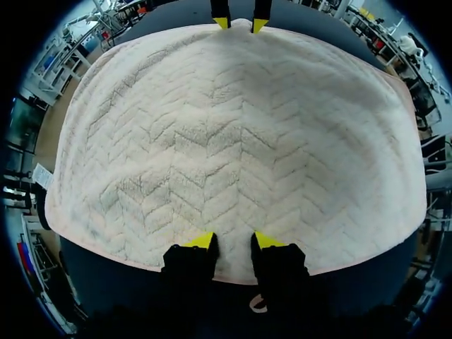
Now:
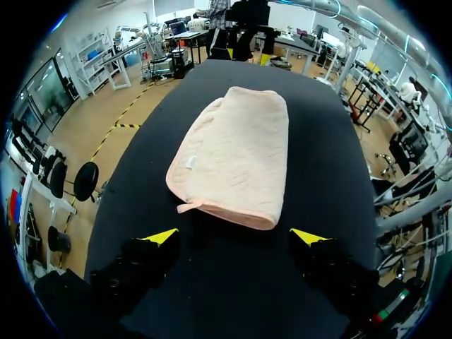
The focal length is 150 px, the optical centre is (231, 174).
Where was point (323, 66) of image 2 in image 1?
[310, 6]
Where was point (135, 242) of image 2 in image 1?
on the gripper
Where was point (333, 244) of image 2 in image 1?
on the gripper
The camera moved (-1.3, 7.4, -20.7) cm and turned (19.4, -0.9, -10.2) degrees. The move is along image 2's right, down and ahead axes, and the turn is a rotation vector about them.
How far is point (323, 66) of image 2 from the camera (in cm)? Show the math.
Match in image 1: (310, 6)
Lens distortion: too large to triangulate
Depth by eye ≈ 270.3 cm
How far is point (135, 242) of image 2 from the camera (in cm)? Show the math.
Match in image 1: it moves with the camera, so can't triangulate
Depth by eye ≈ 6.8 cm
